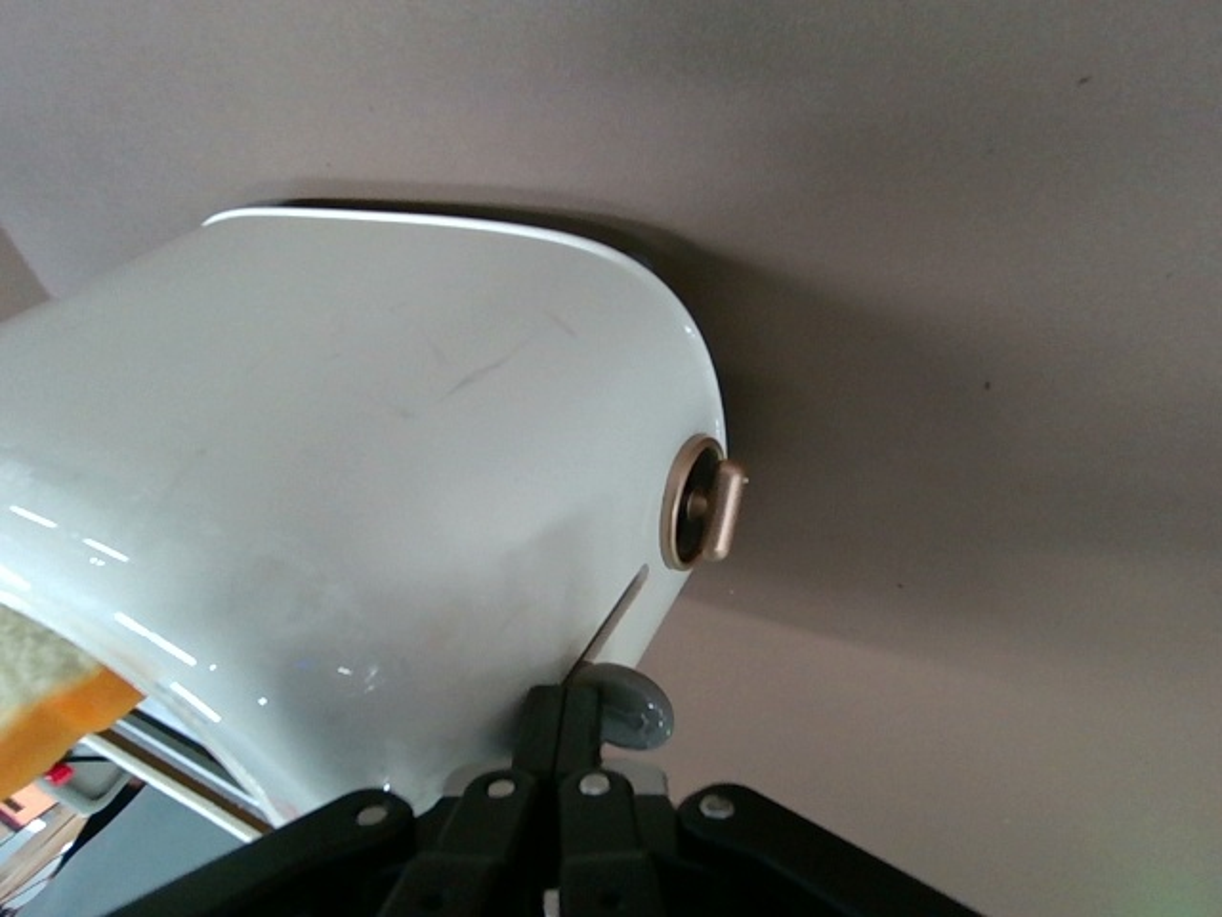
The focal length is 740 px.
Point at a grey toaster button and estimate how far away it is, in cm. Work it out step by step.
Location: (631, 703)
Endpoints: (607, 663), (649, 749)
Apparent size = sqrt((649 - 607)^2 + (749 - 663)^2) = 96 px
Physical size ≈ 2.0 cm
Distance from the camera = focal length * physical size / apparent size = 740 * 2.0 / 96 = 15.4 cm
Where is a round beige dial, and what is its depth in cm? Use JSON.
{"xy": [701, 505], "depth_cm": 20.9}
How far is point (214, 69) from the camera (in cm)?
25.3
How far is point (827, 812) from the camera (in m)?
0.362
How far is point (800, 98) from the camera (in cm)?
17.4
